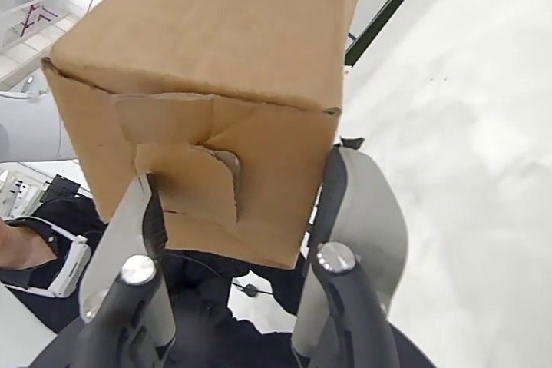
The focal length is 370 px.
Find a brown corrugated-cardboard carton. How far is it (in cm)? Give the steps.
Position in the image: (205, 74)
Edges: (50, 52), (340, 106)
Span in pixels = √((340 − 50)² + (106 − 52)²) = 295 px
True span ≈ 8.3 cm
Depth = focal length × true span ÷ span in pixels = 370 × 8.3 ÷ 295 = 10.4 cm
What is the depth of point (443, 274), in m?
0.338
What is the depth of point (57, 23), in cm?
613.5
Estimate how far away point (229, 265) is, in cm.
96.4
